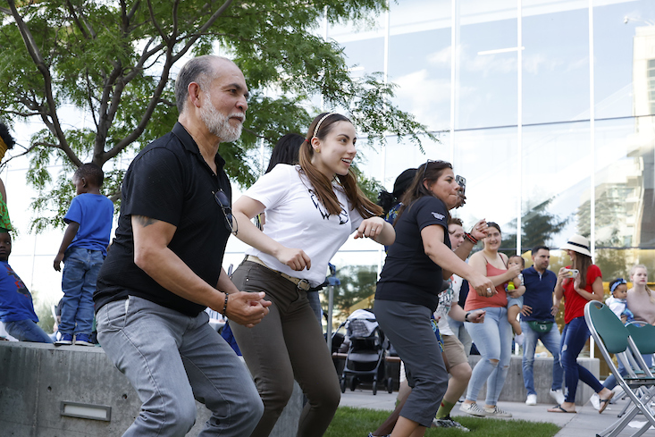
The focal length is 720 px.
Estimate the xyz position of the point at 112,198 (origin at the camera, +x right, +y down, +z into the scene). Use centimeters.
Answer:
(-252, -23, 822)

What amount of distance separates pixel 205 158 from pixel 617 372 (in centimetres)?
337

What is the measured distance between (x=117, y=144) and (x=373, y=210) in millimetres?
4409

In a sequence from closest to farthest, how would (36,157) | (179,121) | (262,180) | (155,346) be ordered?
1. (155,346)
2. (179,121)
3. (262,180)
4. (36,157)

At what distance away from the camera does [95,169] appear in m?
6.44

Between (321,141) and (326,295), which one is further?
(326,295)

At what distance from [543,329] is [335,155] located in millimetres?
5954

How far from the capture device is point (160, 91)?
6908mm

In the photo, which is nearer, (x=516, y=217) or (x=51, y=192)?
(x=51, y=192)

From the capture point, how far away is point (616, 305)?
9.97 m

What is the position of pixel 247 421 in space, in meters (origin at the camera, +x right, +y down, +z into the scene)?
(-0.31, 0.79, 2.73)

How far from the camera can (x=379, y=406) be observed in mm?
8639

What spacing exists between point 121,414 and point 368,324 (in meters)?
7.52

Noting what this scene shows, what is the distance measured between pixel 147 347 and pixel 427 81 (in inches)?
565

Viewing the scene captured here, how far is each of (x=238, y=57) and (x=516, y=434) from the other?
4.57m

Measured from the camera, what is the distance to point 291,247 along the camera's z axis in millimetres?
3616

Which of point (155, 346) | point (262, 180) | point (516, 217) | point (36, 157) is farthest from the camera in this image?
point (516, 217)

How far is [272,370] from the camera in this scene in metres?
3.37

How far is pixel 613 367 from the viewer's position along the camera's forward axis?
4965mm

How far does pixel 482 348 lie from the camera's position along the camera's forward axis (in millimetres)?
7543

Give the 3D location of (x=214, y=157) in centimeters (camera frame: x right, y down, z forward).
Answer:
(-47, -25, 299)

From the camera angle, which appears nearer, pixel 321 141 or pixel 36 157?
pixel 321 141

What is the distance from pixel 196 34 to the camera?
21.8 ft
